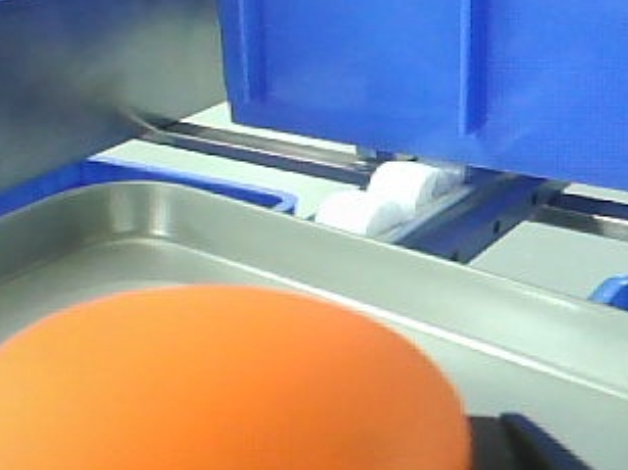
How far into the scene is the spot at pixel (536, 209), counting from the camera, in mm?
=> 453 mm
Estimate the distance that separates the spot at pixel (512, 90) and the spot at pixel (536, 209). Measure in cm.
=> 8.0 cm
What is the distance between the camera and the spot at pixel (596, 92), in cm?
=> 37.5 cm
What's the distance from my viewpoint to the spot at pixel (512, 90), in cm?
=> 39.0 cm
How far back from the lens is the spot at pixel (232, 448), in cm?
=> 7.9 cm
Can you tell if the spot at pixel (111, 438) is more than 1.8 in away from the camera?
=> Yes
